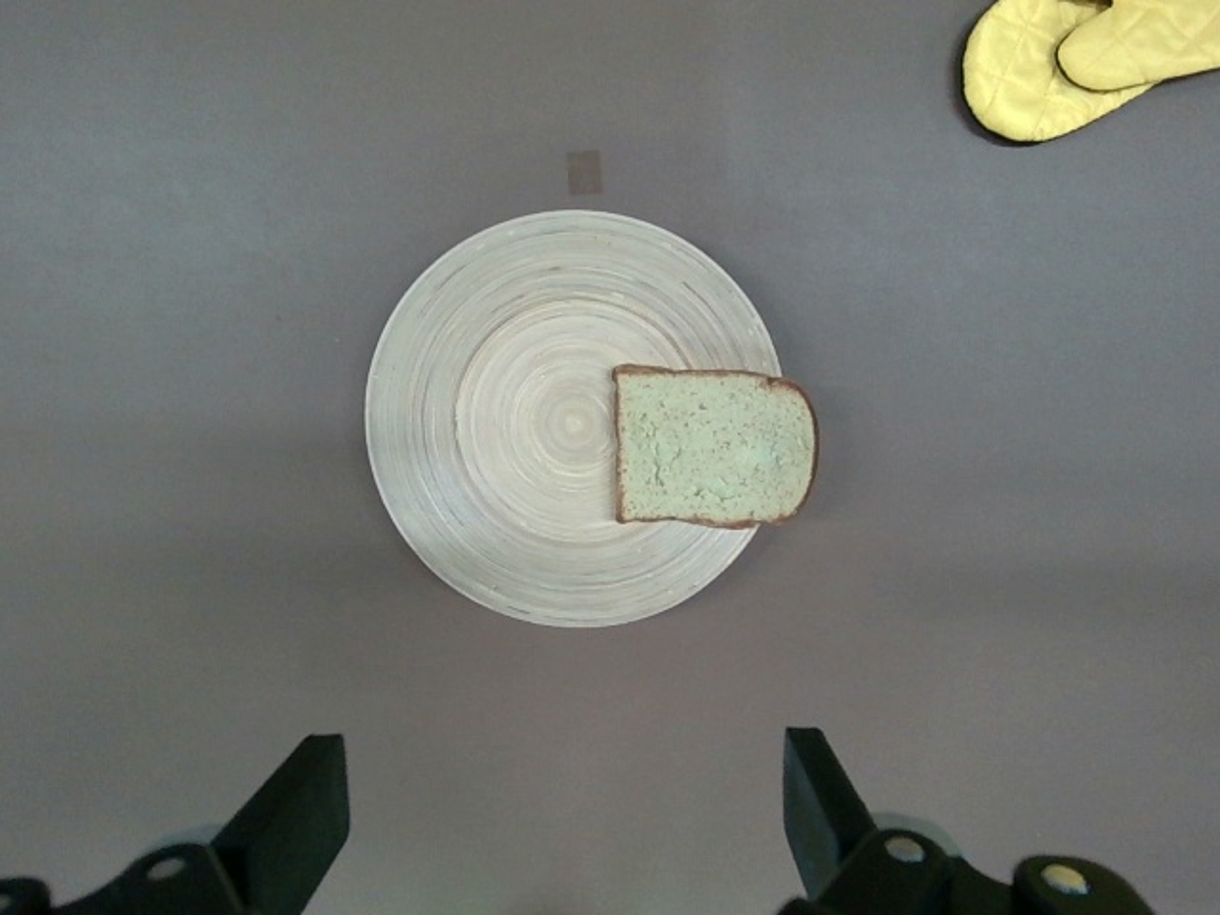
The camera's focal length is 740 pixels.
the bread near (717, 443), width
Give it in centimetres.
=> 13.9 centimetres
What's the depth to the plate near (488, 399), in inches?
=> 21.8 inches
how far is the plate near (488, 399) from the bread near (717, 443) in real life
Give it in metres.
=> 0.173 metres
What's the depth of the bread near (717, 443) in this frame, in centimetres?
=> 51.5 centimetres
